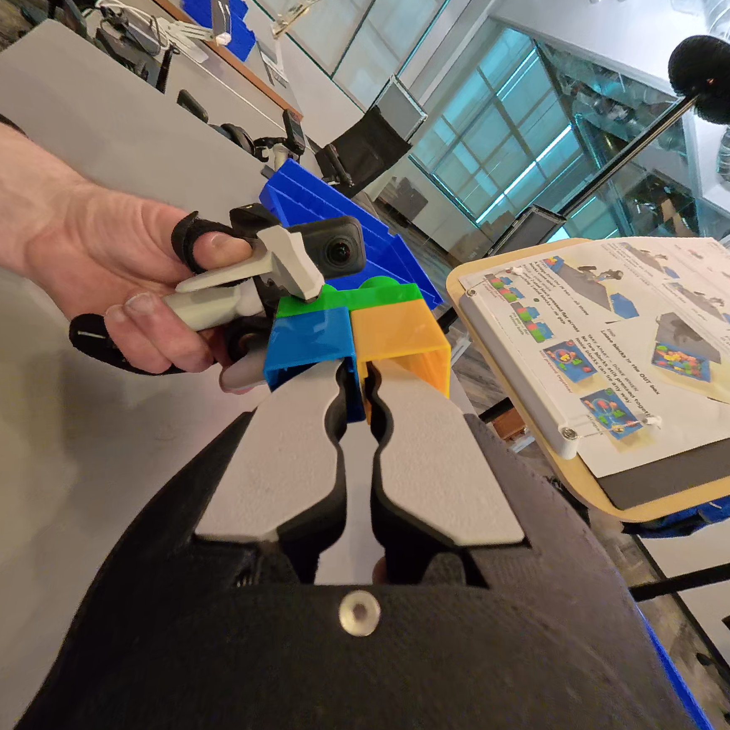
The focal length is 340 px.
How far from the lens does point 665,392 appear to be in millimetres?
330

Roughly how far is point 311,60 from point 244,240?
17.974 ft

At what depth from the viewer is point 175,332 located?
192mm

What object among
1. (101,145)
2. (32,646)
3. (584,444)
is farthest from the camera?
(101,145)

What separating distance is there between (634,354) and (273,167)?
981mm

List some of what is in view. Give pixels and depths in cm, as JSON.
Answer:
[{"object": "blue bin", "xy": [382, 252], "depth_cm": 74.3}, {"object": "illustrated instruction sheet", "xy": [635, 345], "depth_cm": 36.4}, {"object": "blue block", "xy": [309, 336], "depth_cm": 12.3}, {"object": "orange block", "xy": [396, 332], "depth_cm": 12.5}]

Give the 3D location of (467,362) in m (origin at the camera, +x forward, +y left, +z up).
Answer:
(3.530, -1.059, 0.015)

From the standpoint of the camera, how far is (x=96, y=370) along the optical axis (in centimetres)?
23.8

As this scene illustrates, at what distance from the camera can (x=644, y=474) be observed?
0.941 ft

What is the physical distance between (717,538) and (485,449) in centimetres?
460.4

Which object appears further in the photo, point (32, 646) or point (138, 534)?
point (32, 646)

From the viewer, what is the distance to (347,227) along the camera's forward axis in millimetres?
265

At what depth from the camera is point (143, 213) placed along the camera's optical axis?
0.594ft

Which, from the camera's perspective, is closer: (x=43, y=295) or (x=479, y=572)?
(x=479, y=572)

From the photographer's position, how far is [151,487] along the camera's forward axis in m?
0.21

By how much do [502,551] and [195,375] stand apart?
28.9cm

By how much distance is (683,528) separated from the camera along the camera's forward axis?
7.230 feet

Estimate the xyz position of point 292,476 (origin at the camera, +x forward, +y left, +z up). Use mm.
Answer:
(75, 17, -25)
